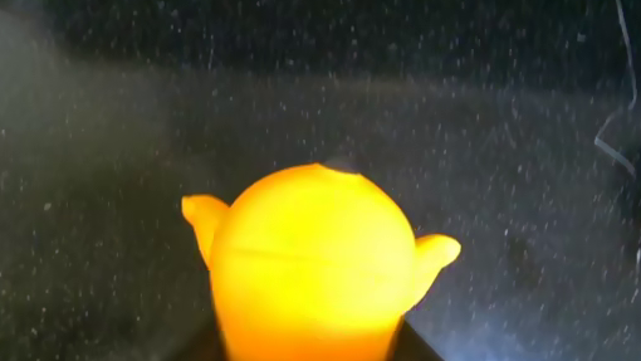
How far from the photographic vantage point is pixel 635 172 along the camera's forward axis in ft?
0.729

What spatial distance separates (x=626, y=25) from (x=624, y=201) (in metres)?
0.101

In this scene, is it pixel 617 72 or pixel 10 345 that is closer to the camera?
pixel 10 345

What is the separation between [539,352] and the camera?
0.200 m

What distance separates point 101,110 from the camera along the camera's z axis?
0.225 metres

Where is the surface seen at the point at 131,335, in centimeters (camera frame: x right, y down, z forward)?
(-9.6, 7.9, 19.6)

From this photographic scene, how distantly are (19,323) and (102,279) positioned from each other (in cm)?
4.8

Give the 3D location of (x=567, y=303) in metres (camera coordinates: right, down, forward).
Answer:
(0.120, 0.060, 0.206)

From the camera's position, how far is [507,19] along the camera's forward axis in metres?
0.243

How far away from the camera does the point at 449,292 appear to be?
0.674 feet

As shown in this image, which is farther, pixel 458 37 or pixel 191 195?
pixel 458 37

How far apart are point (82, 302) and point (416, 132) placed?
0.198m

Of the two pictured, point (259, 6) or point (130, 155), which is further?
point (259, 6)

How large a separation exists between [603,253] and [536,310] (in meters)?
0.045

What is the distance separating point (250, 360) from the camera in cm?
7.1

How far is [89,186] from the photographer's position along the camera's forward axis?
0.701 feet

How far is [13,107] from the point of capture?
0.224 meters
